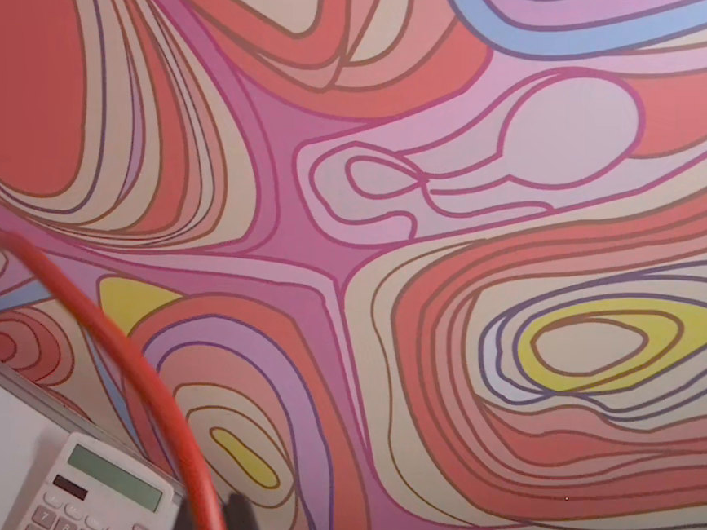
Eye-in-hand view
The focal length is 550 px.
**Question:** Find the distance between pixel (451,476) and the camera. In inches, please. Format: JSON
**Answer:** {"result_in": 24.1}

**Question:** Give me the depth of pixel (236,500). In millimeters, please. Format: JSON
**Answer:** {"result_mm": 94}

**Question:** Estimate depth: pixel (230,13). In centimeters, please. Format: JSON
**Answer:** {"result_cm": 44.2}

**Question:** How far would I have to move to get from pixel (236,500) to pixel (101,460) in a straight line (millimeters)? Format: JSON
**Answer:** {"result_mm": 498}

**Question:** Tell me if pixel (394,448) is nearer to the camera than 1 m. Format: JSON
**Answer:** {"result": true}

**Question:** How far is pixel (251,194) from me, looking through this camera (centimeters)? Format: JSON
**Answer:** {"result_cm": 50.4}

